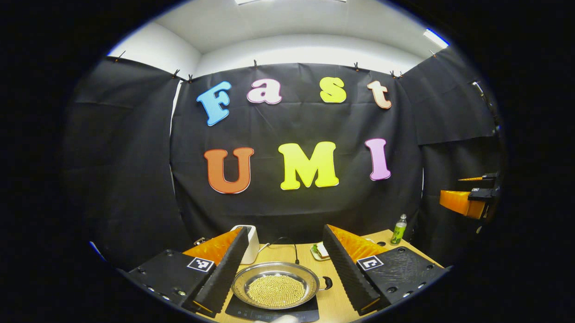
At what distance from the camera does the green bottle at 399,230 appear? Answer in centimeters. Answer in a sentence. The distance between the lens and the green bottle at 399,230 is 49.3 centimeters.
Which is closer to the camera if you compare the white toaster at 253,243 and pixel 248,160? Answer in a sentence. Between the white toaster at 253,243 and pixel 248,160, the one more in the foreground is the white toaster at 253,243.
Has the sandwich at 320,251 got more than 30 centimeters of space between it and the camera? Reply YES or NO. YES
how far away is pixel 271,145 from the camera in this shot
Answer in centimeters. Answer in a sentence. Along the camera's viewing axis, pixel 271,145 is 84.3 centimeters out.
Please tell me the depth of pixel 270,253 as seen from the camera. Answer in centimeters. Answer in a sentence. From the viewpoint of this photo, pixel 270,253 is 61.7 centimeters away.
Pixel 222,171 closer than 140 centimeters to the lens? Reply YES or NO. YES
